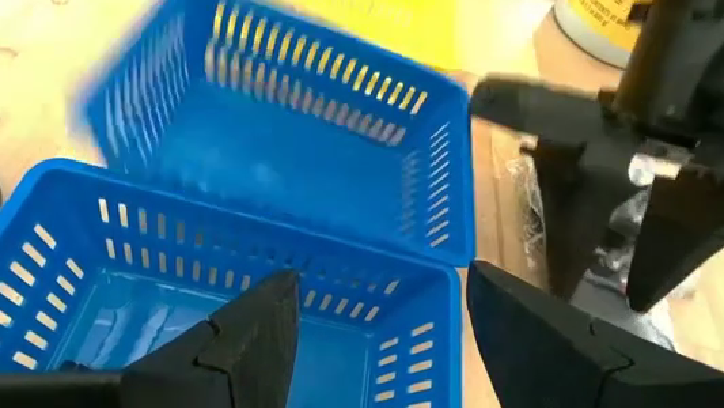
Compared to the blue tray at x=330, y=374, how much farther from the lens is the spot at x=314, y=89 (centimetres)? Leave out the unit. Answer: 6.5
